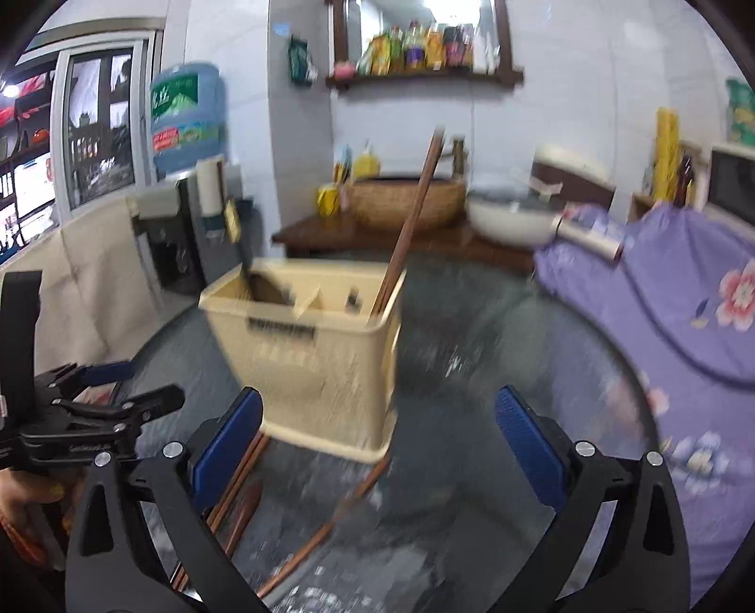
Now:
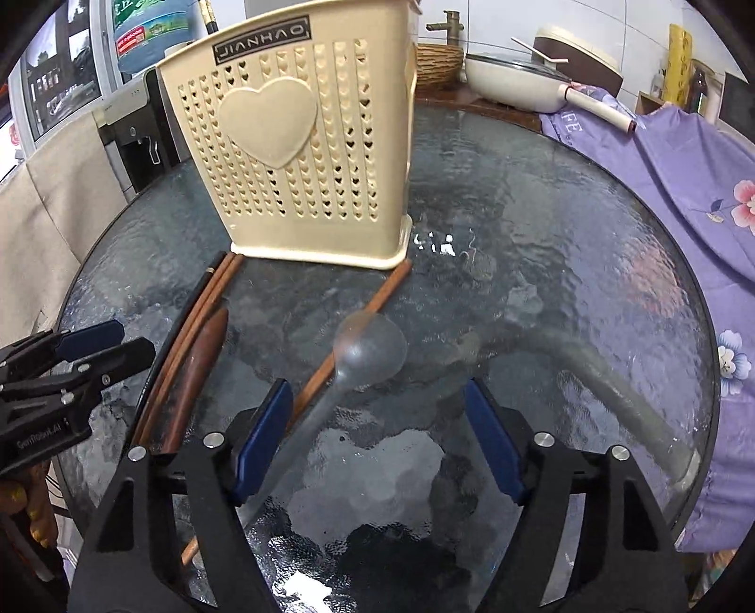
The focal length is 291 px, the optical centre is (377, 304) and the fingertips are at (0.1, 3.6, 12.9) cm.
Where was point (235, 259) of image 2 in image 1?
[264, 438]
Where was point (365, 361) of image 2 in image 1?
[352, 525]
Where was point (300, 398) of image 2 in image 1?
[310, 544]
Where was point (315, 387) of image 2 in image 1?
[318, 539]
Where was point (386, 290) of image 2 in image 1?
[369, 480]
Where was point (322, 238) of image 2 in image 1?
[327, 434]
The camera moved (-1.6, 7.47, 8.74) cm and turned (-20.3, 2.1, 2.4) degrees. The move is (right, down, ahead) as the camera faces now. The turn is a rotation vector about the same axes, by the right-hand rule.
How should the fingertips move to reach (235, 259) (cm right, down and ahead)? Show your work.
In image 1: (264, 438)
Lens distortion: too large to triangulate
Depth by eye ≈ 19.2 cm
Right of the camera ≈ -10.3 cm
Down from the camera ≈ -3.3 cm
From the fingertips = (right, down, depth) - fingertips = (-10.3, -3.3, 19.2) - (0.1, 3.6, 12.9) = (-10.4, -6.9, 6.3) cm
If I closed now, would that point be between the fingertips? no
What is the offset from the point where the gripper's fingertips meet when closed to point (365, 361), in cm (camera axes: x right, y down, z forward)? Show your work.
In image 1: (352, 525)
Lens distortion: too large to triangulate
Depth by eye ≈ 14.4 cm
Right of the camera = (x - centre x) · depth / focal length = (365 - 377) · 14.4 / 291 = -0.6 cm
Down from the camera = (y - centre y) · depth / focal length = (361 - 304) · 14.4 / 291 = 2.8 cm
From the fingertips = (right, down, depth) - fingertips = (-0.6, 2.8, 14.4) - (0.1, 3.6, 12.9) = (-0.7, -0.8, 1.5) cm
If I closed now, would that point be between the fingertips? no
